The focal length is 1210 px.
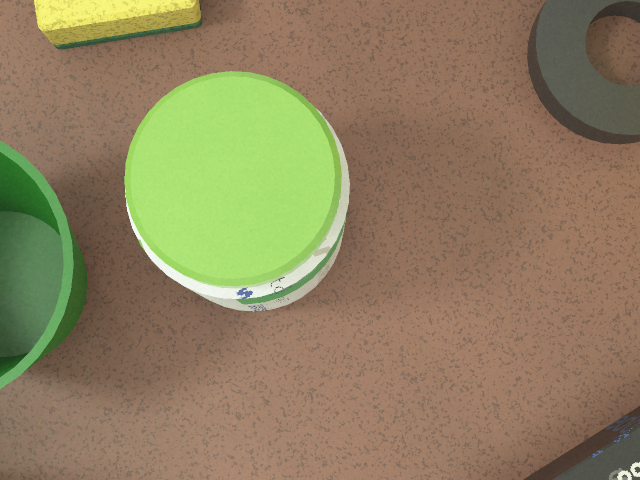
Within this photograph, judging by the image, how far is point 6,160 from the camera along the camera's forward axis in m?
0.38

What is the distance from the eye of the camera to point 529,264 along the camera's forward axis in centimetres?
45.7

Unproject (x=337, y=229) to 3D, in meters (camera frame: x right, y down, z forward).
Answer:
(0.005, -0.003, 0.363)

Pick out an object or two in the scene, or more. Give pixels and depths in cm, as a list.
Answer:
- jar (238, 190): 34.5 cm

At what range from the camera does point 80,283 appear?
0.41 metres

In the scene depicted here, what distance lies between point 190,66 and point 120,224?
0.07 metres

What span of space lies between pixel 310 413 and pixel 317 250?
0.11 m

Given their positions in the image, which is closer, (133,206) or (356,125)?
(133,206)

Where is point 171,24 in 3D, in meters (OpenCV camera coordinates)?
(-0.056, -0.081, 0.455)

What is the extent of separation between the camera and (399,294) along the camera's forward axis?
1.495 ft

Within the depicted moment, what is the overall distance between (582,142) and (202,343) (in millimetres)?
163

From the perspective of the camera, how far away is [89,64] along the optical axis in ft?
1.52

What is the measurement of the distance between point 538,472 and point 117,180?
19.1cm

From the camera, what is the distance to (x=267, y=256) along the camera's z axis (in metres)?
0.34

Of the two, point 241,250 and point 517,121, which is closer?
point 241,250

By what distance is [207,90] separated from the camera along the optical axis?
1.142 feet

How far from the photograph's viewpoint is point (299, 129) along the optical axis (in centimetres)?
34.7

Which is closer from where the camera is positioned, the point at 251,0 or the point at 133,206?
the point at 133,206
